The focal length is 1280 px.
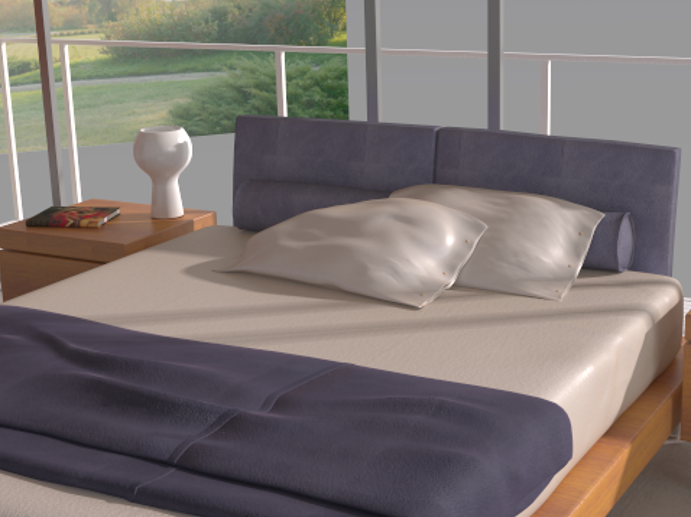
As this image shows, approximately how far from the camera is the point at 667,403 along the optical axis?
3661 millimetres

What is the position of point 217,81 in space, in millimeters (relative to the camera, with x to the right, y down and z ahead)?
(-2403, -3331, 24216)

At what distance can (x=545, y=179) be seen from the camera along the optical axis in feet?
13.9

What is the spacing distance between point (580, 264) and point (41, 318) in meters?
1.61

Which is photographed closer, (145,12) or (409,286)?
(409,286)

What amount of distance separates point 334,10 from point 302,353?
2191 cm

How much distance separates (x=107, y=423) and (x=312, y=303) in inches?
42.0

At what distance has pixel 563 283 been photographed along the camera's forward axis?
3.84 meters

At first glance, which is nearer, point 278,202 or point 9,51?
point 278,202

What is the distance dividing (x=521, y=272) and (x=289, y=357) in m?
0.91

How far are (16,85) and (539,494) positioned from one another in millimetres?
21332

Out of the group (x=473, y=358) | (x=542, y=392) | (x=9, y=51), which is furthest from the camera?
(x=9, y=51)

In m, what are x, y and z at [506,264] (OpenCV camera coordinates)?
(0.49, 0.02, 3.88)

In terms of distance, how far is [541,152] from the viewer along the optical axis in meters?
4.24

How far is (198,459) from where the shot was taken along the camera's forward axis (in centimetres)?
266

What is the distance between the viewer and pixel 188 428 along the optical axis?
9.24ft

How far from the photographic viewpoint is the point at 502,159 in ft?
14.1

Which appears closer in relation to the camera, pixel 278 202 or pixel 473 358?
pixel 473 358

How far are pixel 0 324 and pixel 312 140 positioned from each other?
4.89ft

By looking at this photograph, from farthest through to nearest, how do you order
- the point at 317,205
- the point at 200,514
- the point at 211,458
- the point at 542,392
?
the point at 317,205, the point at 542,392, the point at 211,458, the point at 200,514

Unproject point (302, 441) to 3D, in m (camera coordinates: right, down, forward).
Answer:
(-0.09, 0.39, 2.73)

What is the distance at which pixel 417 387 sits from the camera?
3037 mm

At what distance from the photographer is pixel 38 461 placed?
270 centimetres
